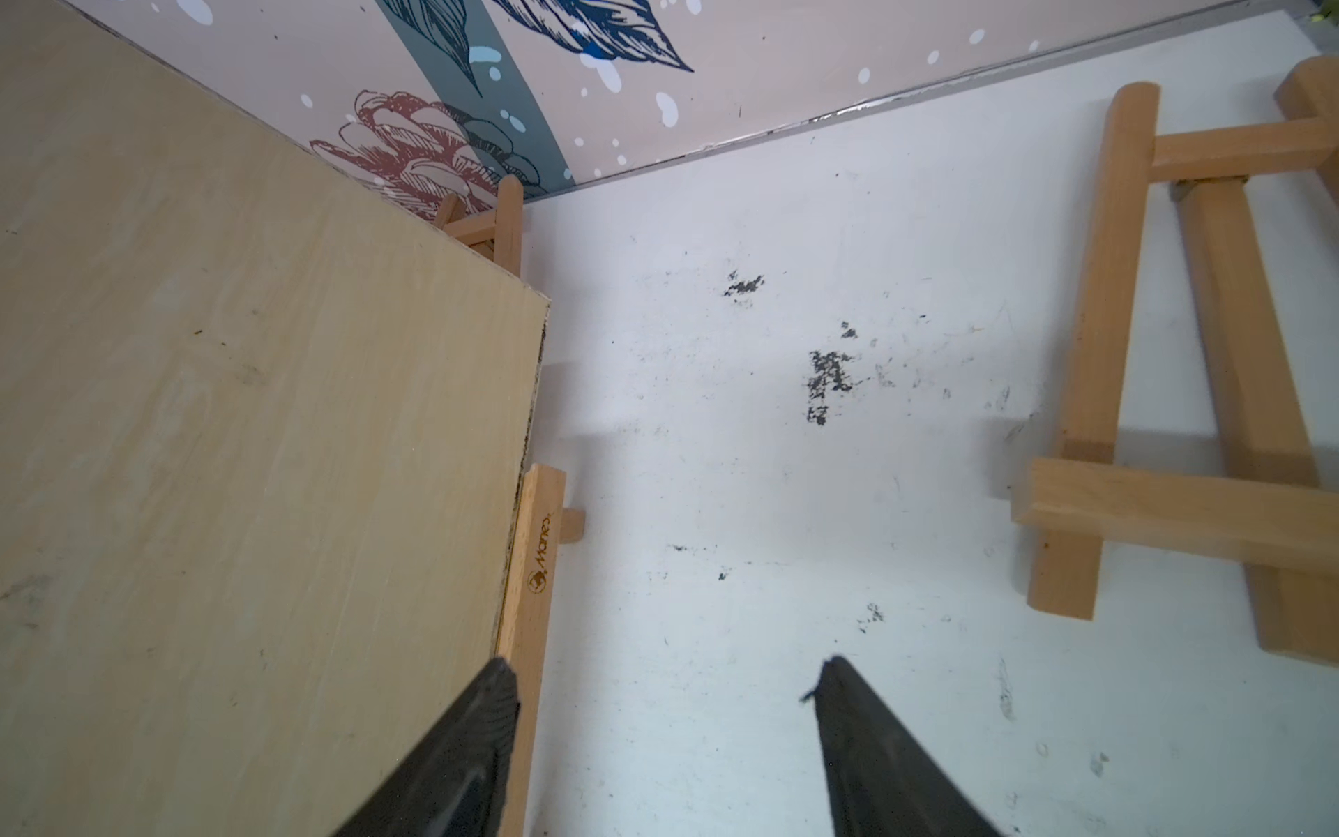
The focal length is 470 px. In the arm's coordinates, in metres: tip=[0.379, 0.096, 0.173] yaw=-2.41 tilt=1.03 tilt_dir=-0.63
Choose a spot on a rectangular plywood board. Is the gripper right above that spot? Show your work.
Rectangular plywood board: pixel (272, 361)
Where the gripper would land: (777, 700)
Gap right in the picture ~ -0.176 m
Gap up in the picture ~ 0.112 m
Picture right, in the arm's axes = (cos(yaw), sin(yaw)) = (cos(-2.41), sin(-2.41)) = (-0.744, -0.668)
Picture up, in the arm's axes = (-sin(yaw), cos(yaw)) = (0.668, -0.744)
Move = gap right * picture right + gap up * picture up = -0.176 * (-0.744, -0.668) + 0.112 * (0.668, -0.744) = (0.206, 0.034) m
New position = tip + move = (0.379, 0.096) + (0.206, 0.034) = (0.585, 0.130) m
Distance to move = sqrt(0.206**2 + 0.034**2) = 0.209 m
Lined up (within 0.02 m)? 0.209 >= 0.02, so no
